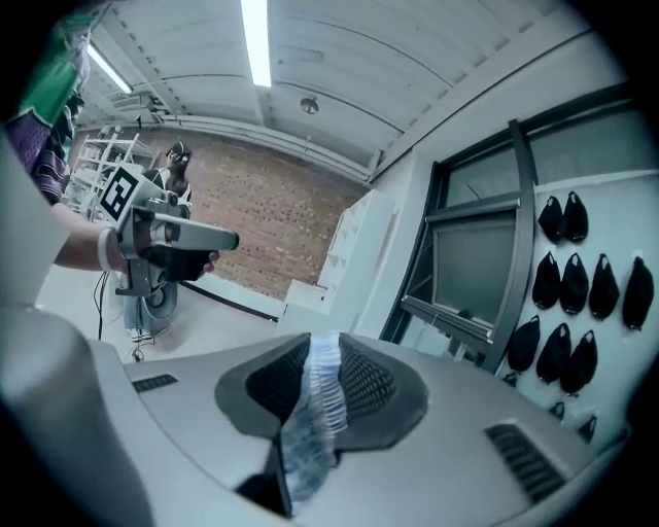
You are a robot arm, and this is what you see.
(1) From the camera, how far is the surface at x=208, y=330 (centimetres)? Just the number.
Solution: 144.1
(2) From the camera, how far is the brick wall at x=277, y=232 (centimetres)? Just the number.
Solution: 229.6
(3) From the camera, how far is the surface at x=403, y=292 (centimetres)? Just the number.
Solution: 134.8
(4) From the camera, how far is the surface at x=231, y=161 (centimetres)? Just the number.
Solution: 207.1
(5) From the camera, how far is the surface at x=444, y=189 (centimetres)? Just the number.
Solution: 138.2
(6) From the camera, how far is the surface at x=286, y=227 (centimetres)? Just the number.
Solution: 231.6
